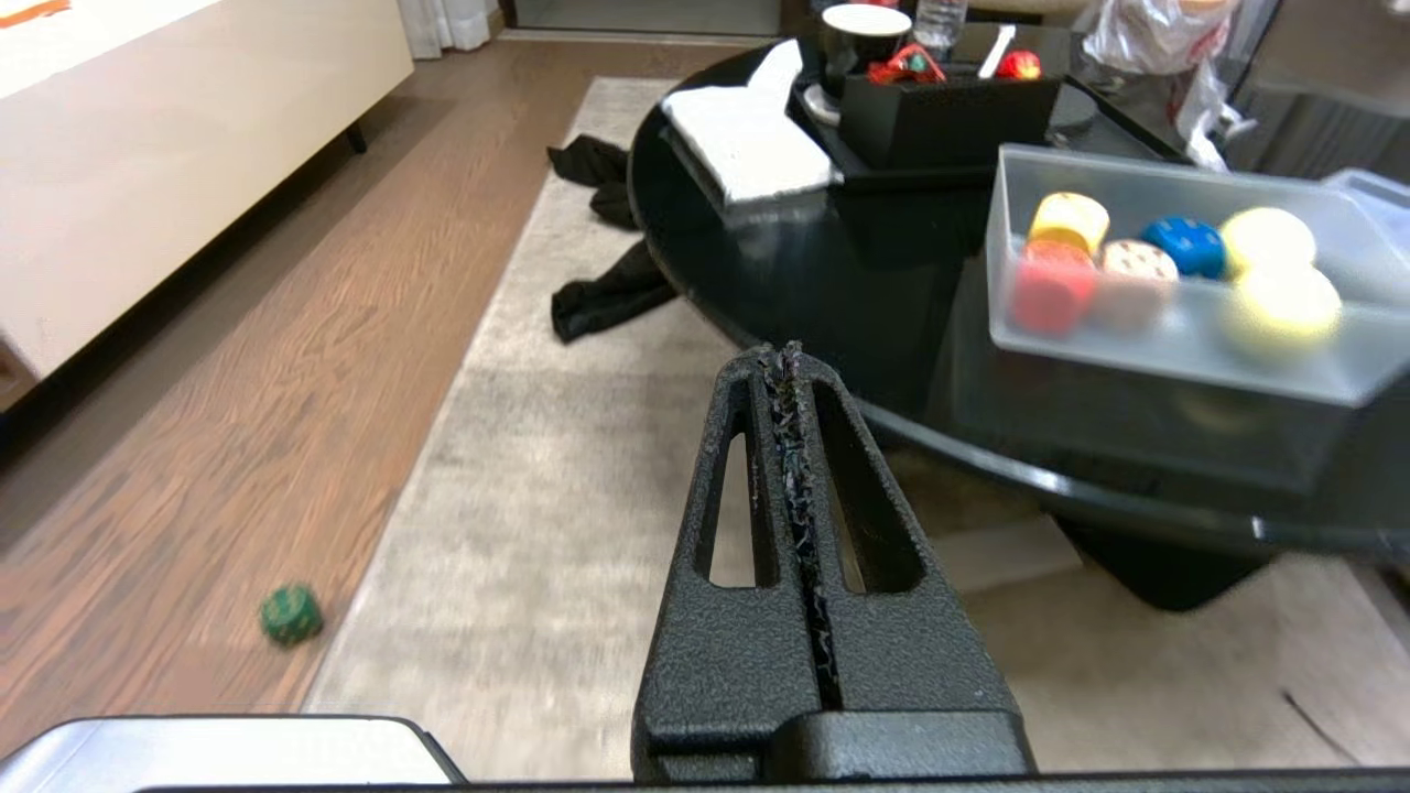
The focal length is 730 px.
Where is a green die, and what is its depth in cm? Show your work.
Location: (292, 612)
Edges: (276, 588), (301, 641)
Size in pixels = √((301 - 276)² + (641 - 588)²) = 59 px
Real size ≈ 6.3 cm
Depth = focal length × real size / size in pixels = 730 × 6.3 / 59 = 77.9 cm
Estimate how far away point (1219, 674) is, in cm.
75.4
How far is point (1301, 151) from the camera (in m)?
0.730
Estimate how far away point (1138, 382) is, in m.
0.477
